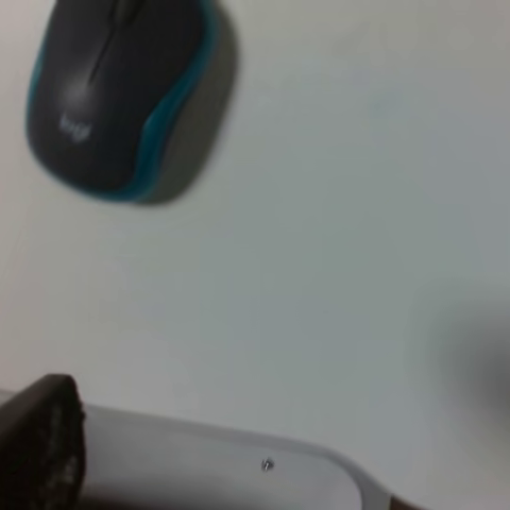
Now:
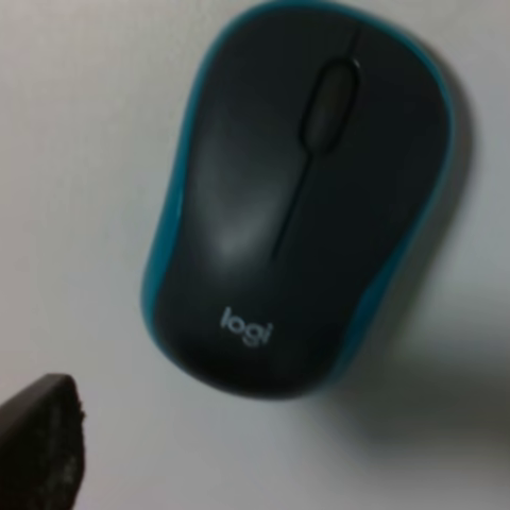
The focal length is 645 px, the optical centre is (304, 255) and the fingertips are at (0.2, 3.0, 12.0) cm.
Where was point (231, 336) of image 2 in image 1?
[66, 134]
